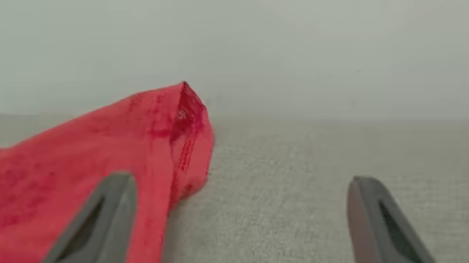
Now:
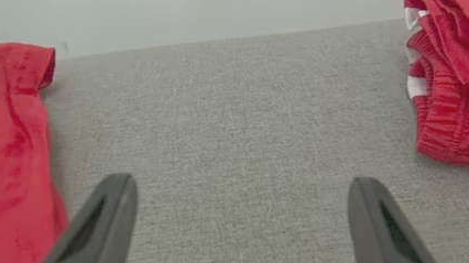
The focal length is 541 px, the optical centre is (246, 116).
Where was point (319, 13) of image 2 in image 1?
out of view
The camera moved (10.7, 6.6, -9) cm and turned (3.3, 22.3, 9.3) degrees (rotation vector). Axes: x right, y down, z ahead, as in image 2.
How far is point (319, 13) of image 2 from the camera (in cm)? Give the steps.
Same point in image 1: out of view, so can't triangulate
Estimated depth ≈ 69.3 cm
